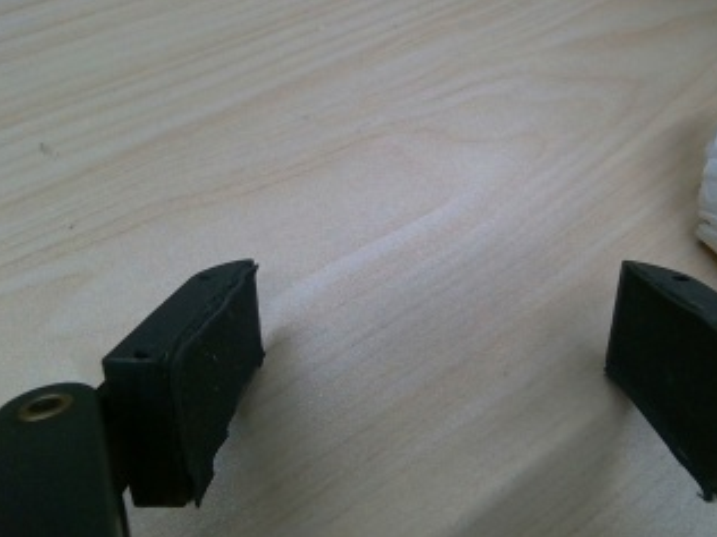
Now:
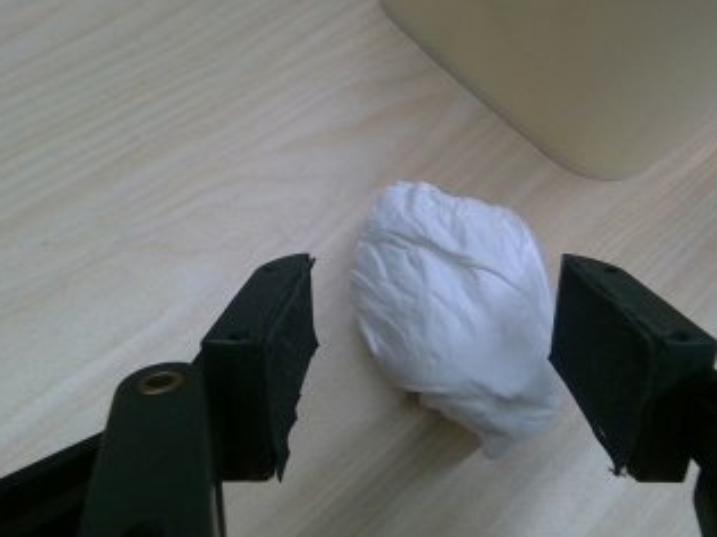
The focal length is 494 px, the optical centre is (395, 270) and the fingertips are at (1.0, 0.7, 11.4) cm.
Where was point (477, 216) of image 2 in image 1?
out of view
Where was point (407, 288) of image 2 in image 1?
out of view
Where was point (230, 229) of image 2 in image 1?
[514, 122]
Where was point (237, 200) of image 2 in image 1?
[518, 94]
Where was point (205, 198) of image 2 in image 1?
[481, 88]
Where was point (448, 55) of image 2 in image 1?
out of view
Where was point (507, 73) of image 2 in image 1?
out of view
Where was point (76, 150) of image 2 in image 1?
[332, 33]
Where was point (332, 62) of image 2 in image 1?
out of view
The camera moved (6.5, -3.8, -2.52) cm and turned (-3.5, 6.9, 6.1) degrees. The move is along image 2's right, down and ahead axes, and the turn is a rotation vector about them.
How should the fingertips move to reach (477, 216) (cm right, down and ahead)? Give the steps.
Match in image 1: out of view, so can't triangulate
Depth ≈ 12.5 cm
Right of the camera = (x - centre x) × depth / focal length = (477 - 395) × 12.5 / 494 = 2.1 cm
Down from the camera = (y - centre y) × depth / focal length = (216 - 270) × 12.5 / 494 = -1.4 cm
Offset = (right, down, depth) - fingertips = (2.1, -1.4, 12.5) - (1.0, 0.7, 11.4) = (1.1, -2.1, 1.1) cm
Between the fingers? no
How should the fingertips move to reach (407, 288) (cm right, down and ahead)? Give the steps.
Match in image 1: out of view, so can't triangulate
Depth ≈ 12.3 cm
Right of the camera = (x - centre x) × depth / focal length = (407 - 395) × 12.3 / 494 = 0.3 cm
Down from the camera = (y - centre y) × depth / focal length = (288 - 270) × 12.3 / 494 = 0.4 cm
Offset = (right, down, depth) - fingertips = (0.3, 0.4, 12.3) - (1.0, 0.7, 11.4) = (-0.7, -0.3, 0.9) cm
Between the fingers? maybe
